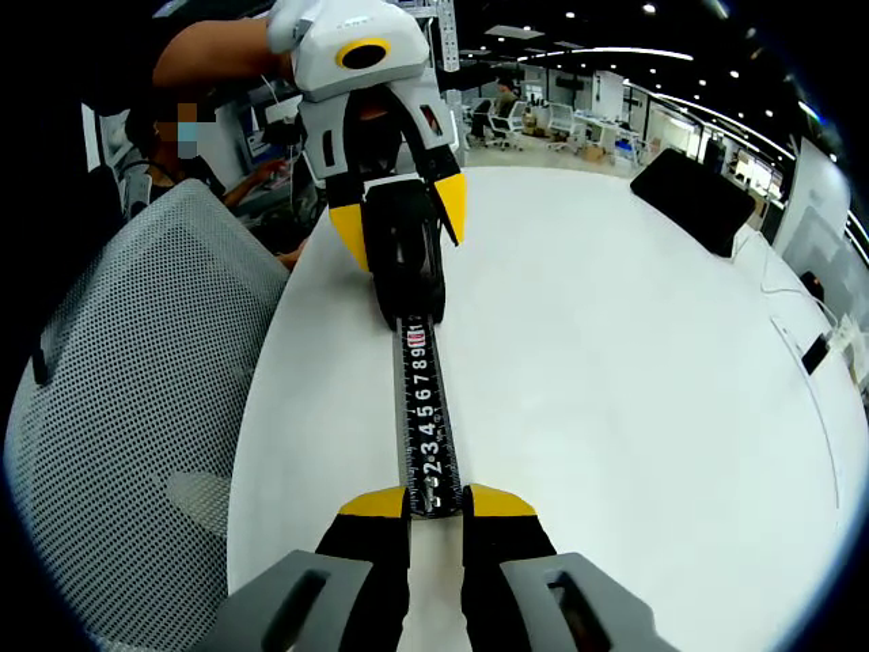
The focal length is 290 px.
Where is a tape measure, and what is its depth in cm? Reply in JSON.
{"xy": [432, 478], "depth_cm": 11.6}
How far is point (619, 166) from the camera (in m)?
2.665
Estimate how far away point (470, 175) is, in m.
0.415
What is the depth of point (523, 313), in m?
0.200
